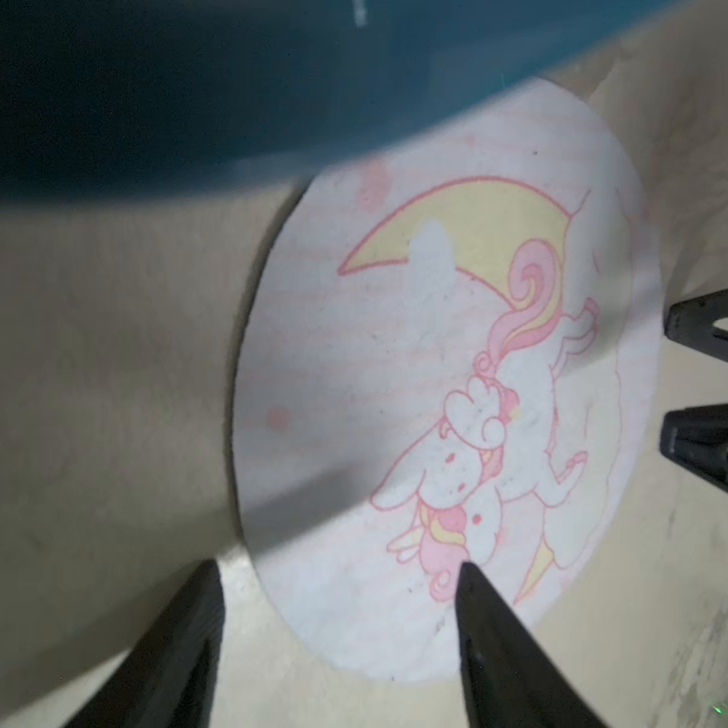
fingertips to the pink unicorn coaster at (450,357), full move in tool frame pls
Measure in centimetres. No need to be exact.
right by 3 cm, up by 3 cm and forward by 4 cm

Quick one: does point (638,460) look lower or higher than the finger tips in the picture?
higher

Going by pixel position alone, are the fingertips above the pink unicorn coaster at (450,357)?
no

